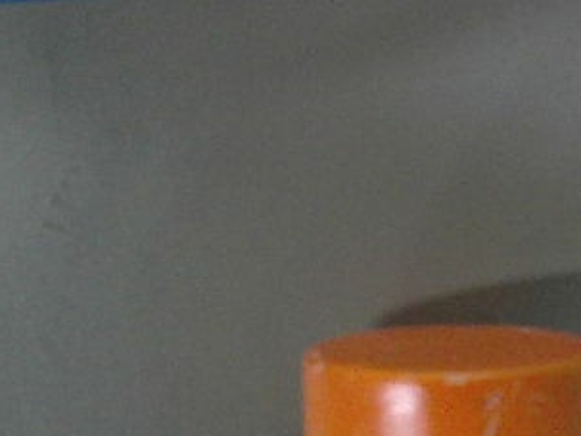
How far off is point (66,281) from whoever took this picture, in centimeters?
16.2 centimeters.
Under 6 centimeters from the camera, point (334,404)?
Nope.
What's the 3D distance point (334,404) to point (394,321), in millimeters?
41 millimeters.
